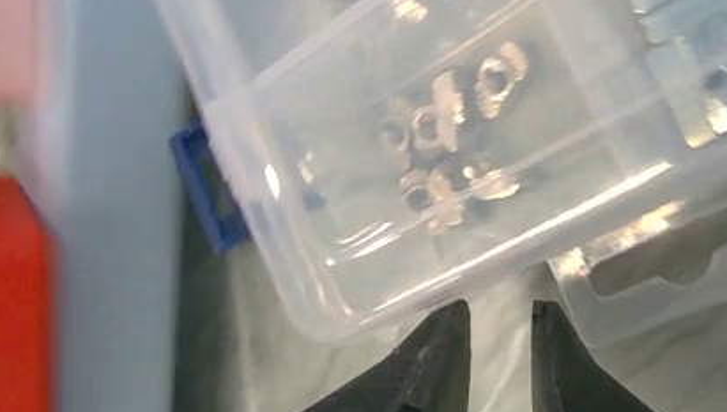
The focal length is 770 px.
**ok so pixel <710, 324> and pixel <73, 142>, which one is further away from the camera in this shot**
pixel <73, 142>

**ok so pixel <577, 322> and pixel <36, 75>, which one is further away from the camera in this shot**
pixel <36, 75>

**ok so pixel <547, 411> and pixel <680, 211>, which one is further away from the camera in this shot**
pixel <680, 211>

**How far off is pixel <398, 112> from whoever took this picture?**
0.142m

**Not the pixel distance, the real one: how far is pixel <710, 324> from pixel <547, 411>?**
0.068m

